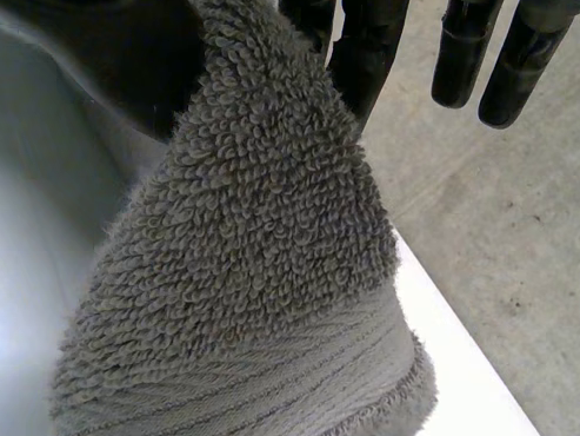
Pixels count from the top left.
3D distance between point column 475, row 197 and point column 395, row 106 - 19.9 centimeters
point column 471, row 167 vs point column 434, row 348 nearer - point column 434, row 348
point column 408, row 192 distance to camera - 71.1 centimeters
point column 395, row 106 camera range - 74.0 centimeters
point column 475, row 197 z-depth - 64.8 centimeters
